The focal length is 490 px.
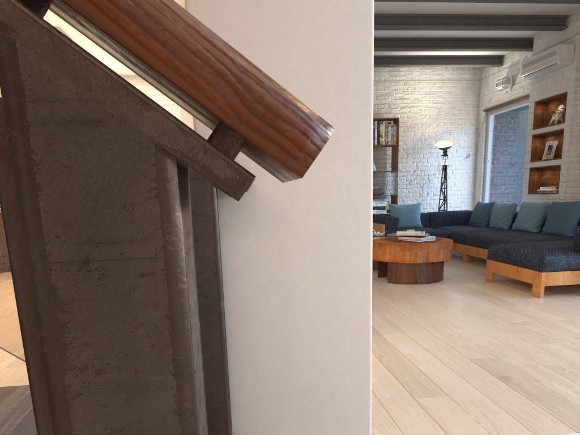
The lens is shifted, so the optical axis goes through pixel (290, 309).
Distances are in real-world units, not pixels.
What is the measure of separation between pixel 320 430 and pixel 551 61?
6660 millimetres

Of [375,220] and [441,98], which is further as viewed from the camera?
[441,98]

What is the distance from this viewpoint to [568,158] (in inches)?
246

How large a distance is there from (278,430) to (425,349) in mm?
1994

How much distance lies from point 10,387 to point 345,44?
3.79 ft

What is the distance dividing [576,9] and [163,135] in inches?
295

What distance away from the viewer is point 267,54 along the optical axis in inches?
46.5

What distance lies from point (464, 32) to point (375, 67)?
1.99m

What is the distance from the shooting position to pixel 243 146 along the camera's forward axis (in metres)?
0.33

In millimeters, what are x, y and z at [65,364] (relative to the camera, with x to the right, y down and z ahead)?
(-134, 33, 295)

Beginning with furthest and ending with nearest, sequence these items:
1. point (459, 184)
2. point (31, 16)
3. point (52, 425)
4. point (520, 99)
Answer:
point (459, 184)
point (520, 99)
point (52, 425)
point (31, 16)

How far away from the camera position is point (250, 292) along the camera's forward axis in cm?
131

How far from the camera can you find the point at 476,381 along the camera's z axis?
2.63m

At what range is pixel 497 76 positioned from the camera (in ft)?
26.5

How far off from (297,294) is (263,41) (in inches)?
24.4

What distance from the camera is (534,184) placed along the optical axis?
7.09 m

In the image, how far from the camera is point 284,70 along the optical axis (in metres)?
1.19

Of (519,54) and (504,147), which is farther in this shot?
(504,147)

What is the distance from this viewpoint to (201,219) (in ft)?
3.79

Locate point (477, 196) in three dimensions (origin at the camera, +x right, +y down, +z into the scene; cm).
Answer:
(339, -204, 894)

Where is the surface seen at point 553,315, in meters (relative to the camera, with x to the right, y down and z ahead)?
(2.09, 0.05, 3.91)

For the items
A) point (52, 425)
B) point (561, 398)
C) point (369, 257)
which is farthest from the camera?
point (561, 398)
